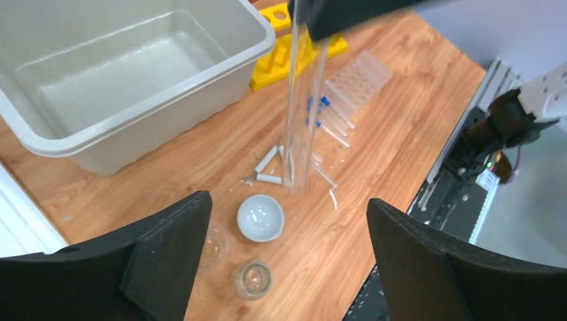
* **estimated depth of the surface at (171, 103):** 304 mm
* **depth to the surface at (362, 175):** 493 mm
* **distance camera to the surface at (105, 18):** 397 mm
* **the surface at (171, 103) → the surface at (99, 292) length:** 270 mm
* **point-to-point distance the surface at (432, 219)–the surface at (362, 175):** 145 mm
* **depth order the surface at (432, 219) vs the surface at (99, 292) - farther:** The surface at (432, 219)
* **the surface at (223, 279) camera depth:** 375 mm
